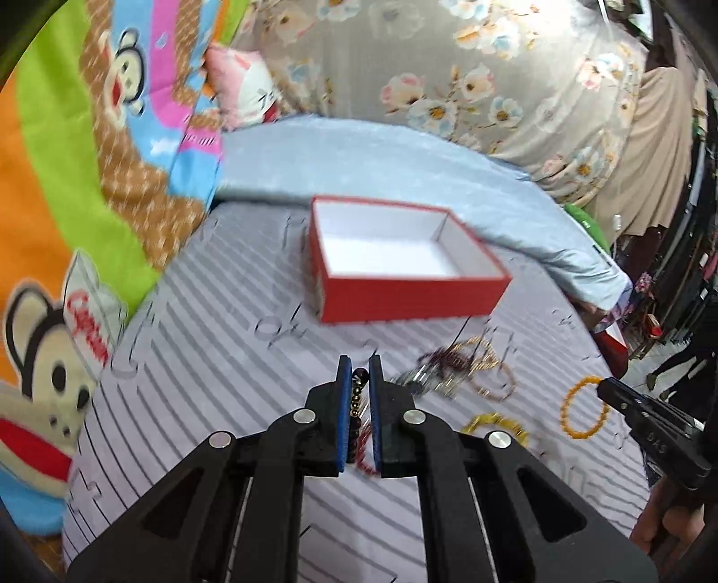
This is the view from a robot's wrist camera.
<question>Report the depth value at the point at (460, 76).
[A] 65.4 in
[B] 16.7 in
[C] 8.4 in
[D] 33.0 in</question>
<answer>D</answer>
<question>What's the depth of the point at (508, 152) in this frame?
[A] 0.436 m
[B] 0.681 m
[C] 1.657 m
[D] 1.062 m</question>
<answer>D</answer>
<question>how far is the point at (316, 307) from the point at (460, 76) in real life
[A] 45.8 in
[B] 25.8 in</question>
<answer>A</answer>
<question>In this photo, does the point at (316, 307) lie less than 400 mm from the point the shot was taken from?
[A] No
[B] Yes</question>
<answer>B</answer>
